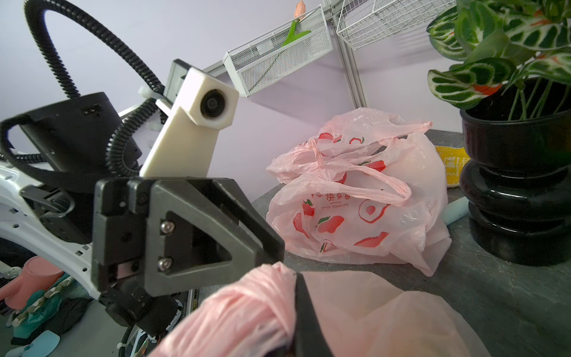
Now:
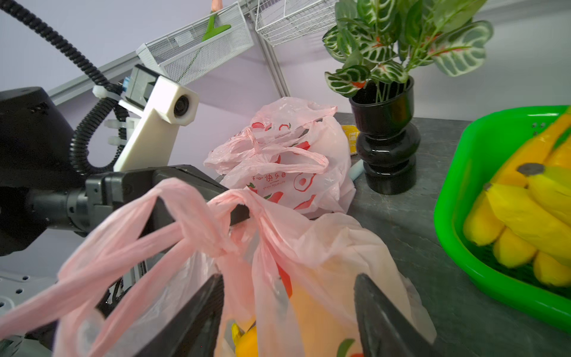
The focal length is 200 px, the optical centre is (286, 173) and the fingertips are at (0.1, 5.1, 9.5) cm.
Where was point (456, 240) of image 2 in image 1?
out of view
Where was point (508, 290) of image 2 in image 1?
out of view
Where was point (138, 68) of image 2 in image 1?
[175, 63]
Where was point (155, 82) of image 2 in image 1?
[185, 75]
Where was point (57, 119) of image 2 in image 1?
[107, 121]
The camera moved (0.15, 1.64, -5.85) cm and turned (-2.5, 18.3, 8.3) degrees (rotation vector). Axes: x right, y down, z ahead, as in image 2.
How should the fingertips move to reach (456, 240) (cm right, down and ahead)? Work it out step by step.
In image 1: out of view, so can't triangulate
Estimated depth ≈ 20.3 cm
Right of the camera ≈ 17.2 cm
Down from the camera ≈ 6.3 cm
From the fingertips = (right, down, depth) - fingertips = (17.2, 6.3, 20.3) - (0.1, 5.1, 9.5) = (17.1, 1.2, 10.8) cm
If I closed now, would that point be between the fingertips? no
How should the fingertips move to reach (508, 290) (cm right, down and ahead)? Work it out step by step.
In image 1: out of view, so can't triangulate
Estimated depth ≈ 16.7 cm
Right of the camera ≈ 18.6 cm
Down from the camera ≈ 9.2 cm
From the fingertips = (right, down, depth) - fingertips = (18.6, 9.2, 16.7) - (0.1, 5.1, 9.5) = (18.5, 4.1, 7.2) cm
If I closed now, would that point be between the fingertips? no
